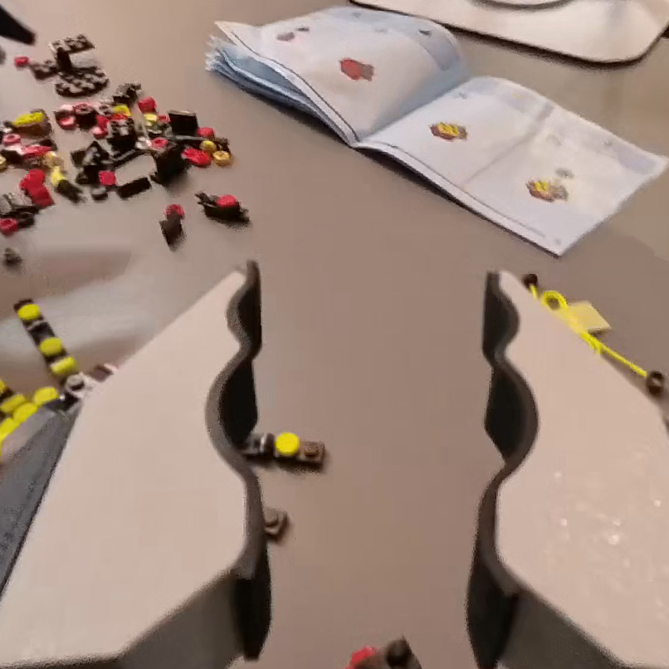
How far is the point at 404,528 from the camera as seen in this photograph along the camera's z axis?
212mm

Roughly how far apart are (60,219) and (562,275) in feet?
0.780

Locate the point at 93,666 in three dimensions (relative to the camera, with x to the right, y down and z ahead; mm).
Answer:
(-22, 31, 64)

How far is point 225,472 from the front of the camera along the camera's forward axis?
0.084 metres

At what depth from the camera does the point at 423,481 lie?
22.3cm

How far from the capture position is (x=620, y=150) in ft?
1.126

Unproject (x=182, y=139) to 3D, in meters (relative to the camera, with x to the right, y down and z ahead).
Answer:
(-0.080, -0.104, 0.362)

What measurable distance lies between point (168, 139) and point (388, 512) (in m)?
0.248

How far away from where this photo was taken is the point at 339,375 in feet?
0.839

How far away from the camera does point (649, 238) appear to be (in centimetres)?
29.8

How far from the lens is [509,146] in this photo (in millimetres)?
346

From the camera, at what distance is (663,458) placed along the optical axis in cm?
8.3

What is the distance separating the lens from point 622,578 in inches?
2.70

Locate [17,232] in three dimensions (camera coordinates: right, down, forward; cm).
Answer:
(-14.9, -4.8, 32.7)
